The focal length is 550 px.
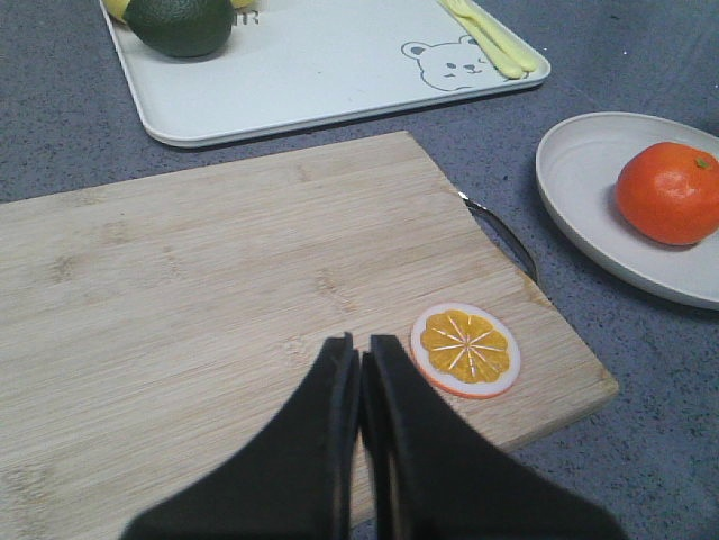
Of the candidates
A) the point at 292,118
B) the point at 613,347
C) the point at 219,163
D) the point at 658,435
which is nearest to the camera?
the point at 658,435

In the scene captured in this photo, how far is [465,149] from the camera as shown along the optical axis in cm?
44.6

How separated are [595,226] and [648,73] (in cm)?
27.5

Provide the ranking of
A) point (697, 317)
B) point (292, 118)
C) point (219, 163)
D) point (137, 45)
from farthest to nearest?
point (137, 45) > point (292, 118) > point (219, 163) > point (697, 317)

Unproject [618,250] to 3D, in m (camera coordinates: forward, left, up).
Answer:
(0.379, -0.176, -0.004)

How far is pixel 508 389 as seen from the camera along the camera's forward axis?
28.2 centimetres

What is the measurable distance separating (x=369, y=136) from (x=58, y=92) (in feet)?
0.808

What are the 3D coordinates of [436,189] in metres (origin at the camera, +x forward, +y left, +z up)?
(0.380, -0.053, 0.038)

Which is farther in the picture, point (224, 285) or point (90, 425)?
point (224, 285)

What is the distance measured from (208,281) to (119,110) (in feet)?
0.658

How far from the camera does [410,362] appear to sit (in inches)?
4.23

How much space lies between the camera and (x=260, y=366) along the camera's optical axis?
277 mm

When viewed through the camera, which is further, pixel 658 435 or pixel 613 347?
pixel 613 347

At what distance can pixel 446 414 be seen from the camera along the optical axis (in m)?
0.086

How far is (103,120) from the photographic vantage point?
41.9 cm

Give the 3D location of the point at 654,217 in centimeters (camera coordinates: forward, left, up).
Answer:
(36.3, -19.2, 1.8)

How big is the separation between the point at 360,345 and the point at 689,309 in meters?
0.219

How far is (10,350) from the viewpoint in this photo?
266 millimetres

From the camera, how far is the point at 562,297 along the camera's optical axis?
347 millimetres

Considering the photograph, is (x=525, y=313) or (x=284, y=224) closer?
(x=525, y=313)

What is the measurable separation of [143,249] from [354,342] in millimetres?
134

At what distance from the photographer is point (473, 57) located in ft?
1.791

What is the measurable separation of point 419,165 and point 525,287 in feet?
0.393
